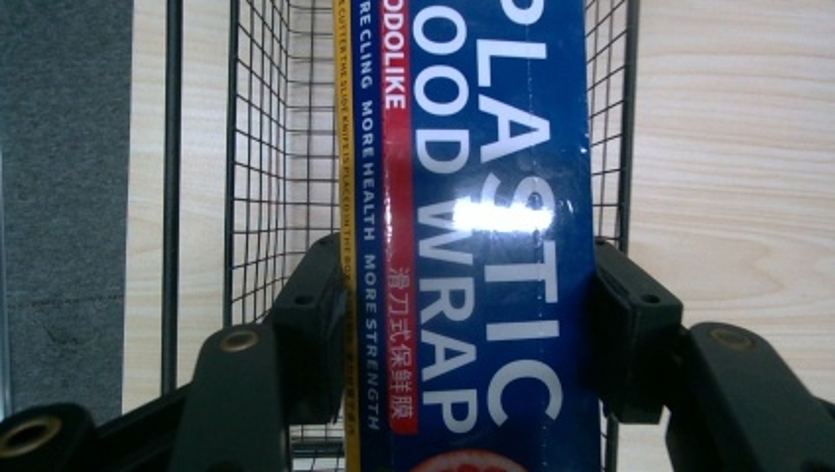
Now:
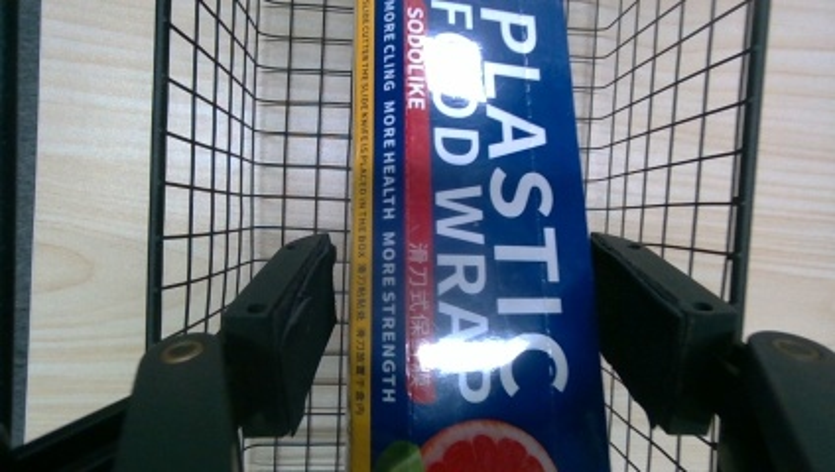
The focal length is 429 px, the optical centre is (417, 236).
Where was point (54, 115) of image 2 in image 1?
[141, 123]
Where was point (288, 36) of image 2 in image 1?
[309, 57]
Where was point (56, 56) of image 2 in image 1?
[142, 80]
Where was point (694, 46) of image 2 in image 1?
hidden
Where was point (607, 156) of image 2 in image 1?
hidden
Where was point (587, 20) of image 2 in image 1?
hidden
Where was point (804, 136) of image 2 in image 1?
[727, 123]
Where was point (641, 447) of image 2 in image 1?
hidden
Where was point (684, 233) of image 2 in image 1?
hidden
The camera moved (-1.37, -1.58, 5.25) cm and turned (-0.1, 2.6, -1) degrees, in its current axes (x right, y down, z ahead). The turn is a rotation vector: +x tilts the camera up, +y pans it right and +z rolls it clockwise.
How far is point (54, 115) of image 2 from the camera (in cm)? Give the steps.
Match in image 1: (141, 123)
Lens distortion: small
With the camera's turn undone = (141, 123) rotated by (0.1, -2.6, 1) degrees = (115, 114)
Disparity in x = 115 − 54 = 61 px
Pixels from centre = 115 − 417 = -302 px
Depth = (focal length × move right − pixels from centre × move ahead) / disparity = (429 × (-1.37) − (-302) × 5.25) / 61 = (-587.73 − (-1585.5)) / 61 = 997.77 / 61 = 16.4 cm
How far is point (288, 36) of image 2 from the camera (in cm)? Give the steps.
Match in image 1: (309, 57)
Lens distortion: small
With the camera's turn undone = (309, 57) rotated by (0.1, -2.6, 1) degrees = (291, 52)
Disparity in y = 52 − 36 = 16 px
Pixels from centre = 52 − 236 = -184 px
Depth = (focal length × move down − pixels from centre × move ahead) / disparity = (429 × (-1.58) − (-184) × 5.25) / 16 = (-677.82 − (-966)) / 16 = 288.18 / 16 = 18.0 cm
